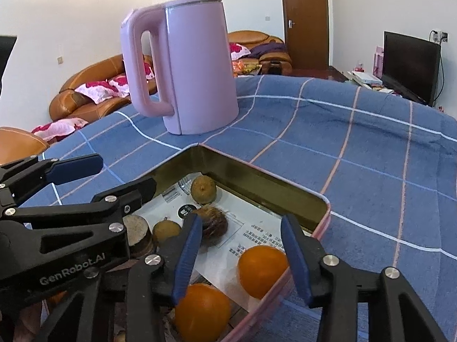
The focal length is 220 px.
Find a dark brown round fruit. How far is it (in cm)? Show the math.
Pixel: (203, 188)
Edge pixels: (190, 190), (216, 190)
Size in the image = 216 - 190 = 26 px
Real size ≈ 2.4 cm
Distance from the camera = focal length × real size / size in the image = 220 × 2.4 / 26 = 20.3 cm
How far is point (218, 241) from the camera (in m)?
0.171
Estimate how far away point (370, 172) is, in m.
0.219
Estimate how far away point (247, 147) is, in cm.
28.6
